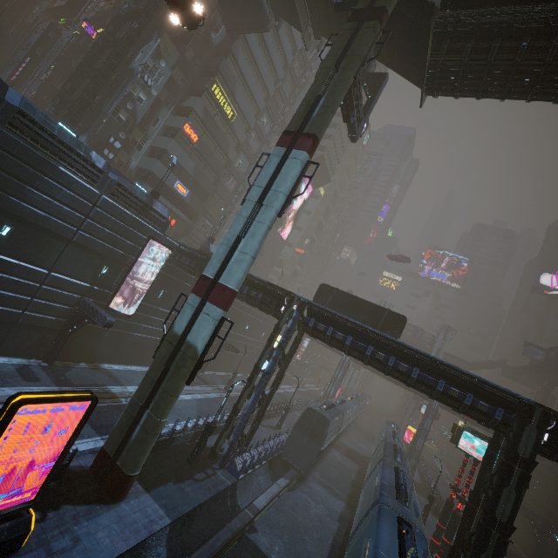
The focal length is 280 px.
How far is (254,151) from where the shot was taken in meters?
47.5

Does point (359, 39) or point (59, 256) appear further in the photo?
point (59, 256)

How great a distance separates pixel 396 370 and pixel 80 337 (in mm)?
22553

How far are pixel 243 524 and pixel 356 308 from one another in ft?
52.9

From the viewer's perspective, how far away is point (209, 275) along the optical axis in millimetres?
13797

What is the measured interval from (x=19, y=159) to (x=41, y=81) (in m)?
32.3

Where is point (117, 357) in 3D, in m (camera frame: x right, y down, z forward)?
(-14.27, 6.89, 24.62)

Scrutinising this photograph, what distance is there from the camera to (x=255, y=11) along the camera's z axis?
30016mm

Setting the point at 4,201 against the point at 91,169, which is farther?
the point at 91,169

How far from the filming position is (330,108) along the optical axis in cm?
1473

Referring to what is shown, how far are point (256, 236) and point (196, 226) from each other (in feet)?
105

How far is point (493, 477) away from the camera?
14.1m

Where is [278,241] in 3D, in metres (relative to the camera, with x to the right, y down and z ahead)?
(-0.10, -8.23, 62.00)

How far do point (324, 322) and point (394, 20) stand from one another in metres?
20.8

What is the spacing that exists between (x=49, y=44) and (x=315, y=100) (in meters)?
45.8

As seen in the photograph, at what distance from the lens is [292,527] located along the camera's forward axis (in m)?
17.7

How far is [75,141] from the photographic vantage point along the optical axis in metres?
17.2

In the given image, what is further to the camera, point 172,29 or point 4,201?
point 172,29

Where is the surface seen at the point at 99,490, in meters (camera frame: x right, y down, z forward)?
(-7.67, 9.05, 11.94)

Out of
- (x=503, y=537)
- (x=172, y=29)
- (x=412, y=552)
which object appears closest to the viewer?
(x=412, y=552)

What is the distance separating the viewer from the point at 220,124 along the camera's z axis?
36.6 metres

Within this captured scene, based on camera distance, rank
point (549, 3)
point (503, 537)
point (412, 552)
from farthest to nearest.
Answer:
point (549, 3), point (503, 537), point (412, 552)

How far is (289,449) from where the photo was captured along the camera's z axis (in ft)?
77.7
